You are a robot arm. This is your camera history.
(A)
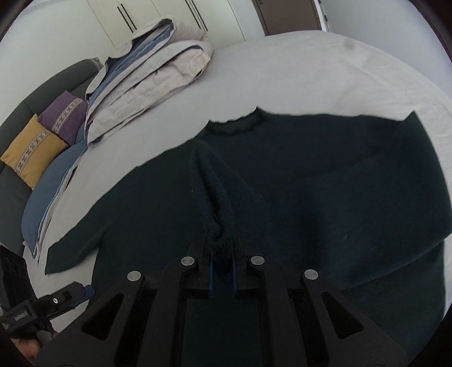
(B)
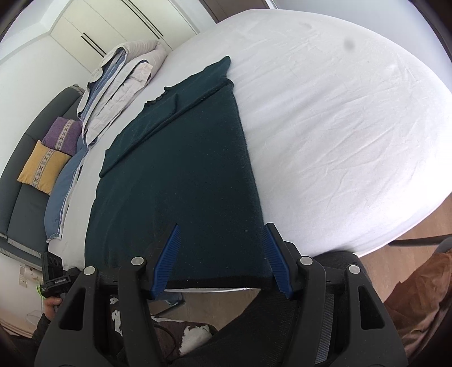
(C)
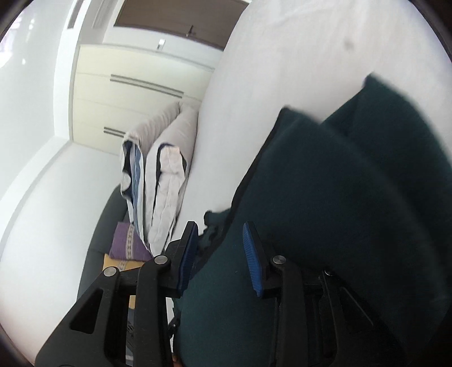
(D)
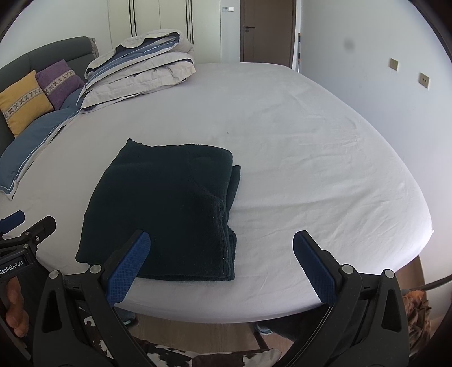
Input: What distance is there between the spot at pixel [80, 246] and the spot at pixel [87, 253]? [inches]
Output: 1.1 inches
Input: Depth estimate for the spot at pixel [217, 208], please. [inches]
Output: 8.6 inches
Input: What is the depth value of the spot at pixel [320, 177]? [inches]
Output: 12.5 inches
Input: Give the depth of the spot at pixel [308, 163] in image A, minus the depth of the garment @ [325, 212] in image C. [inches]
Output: 4.1 inches
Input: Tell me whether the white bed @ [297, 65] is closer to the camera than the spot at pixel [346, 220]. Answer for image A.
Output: No
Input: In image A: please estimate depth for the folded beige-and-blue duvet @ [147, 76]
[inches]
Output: 19.3 inches
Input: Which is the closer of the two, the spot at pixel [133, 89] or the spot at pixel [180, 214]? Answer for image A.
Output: The spot at pixel [180, 214]
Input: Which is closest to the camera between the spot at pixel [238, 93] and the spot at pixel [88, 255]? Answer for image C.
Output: The spot at pixel [238, 93]
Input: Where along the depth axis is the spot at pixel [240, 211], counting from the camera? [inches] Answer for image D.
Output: 10.8 inches
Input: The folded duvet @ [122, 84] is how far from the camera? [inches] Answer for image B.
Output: 30.8 inches
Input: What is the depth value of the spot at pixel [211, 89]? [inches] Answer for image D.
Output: 27.8 inches
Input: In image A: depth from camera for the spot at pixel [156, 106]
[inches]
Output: 21.1 inches
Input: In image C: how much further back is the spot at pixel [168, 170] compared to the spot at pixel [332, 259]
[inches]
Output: 20.1 inches
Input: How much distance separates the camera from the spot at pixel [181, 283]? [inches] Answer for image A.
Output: 2.4 inches
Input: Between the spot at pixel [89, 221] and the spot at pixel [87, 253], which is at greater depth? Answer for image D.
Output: The spot at pixel [89, 221]
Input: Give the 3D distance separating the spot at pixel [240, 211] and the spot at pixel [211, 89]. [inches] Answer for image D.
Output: 24.8 inches
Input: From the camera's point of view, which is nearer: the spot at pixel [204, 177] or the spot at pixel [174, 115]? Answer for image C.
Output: The spot at pixel [204, 177]
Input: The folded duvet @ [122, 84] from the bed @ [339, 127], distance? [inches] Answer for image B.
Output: 41.8 inches
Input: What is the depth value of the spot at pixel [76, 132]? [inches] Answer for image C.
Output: 78.6 inches
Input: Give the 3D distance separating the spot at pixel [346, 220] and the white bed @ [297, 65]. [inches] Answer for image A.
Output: 23.3 inches
